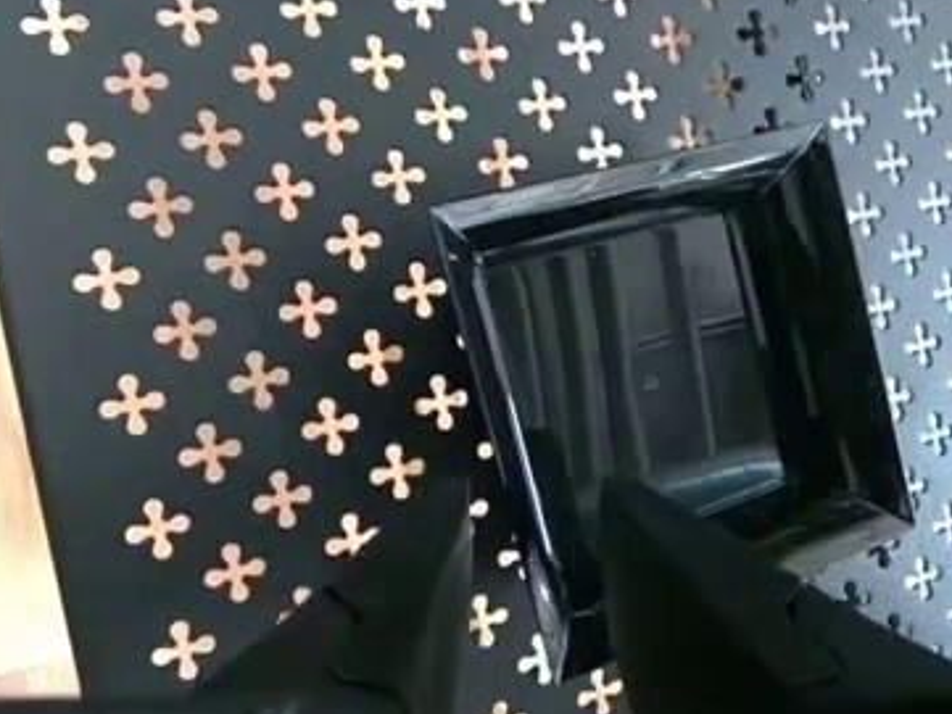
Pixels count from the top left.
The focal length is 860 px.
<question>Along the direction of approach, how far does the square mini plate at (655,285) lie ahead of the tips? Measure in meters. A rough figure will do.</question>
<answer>~0.02 m</answer>
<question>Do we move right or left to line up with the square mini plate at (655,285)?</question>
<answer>right</answer>
